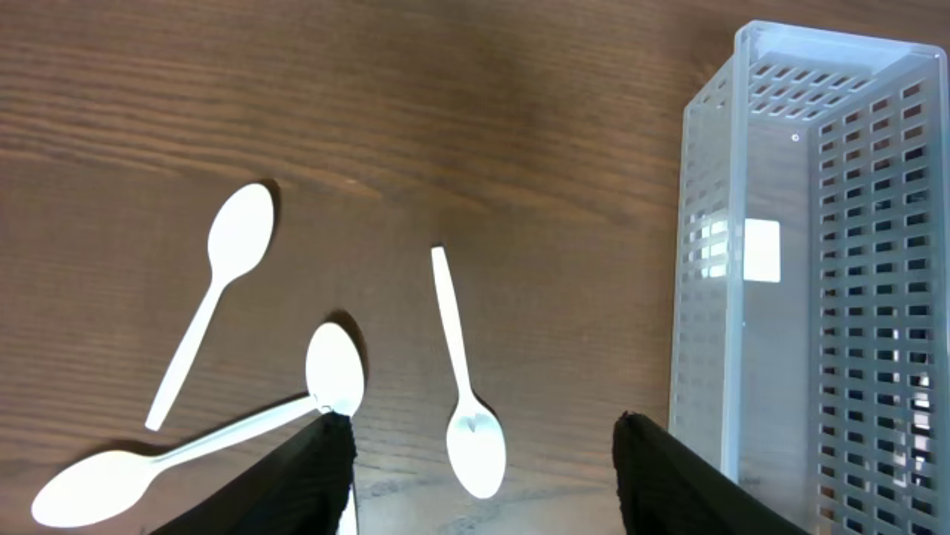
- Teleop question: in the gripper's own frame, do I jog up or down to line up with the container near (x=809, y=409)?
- It's down in the gripper's frame.
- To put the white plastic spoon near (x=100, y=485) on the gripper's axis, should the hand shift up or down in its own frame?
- Shift down.
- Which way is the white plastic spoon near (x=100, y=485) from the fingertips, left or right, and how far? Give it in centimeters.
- Best guess: 23.4 cm to the left.
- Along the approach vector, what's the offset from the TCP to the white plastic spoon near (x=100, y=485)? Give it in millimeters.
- About 135 mm.
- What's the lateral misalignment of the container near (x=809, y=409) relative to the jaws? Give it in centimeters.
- It comes to 23.7 cm to the right.
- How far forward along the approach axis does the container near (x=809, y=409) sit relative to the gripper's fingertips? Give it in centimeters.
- Something like 19.2 cm.
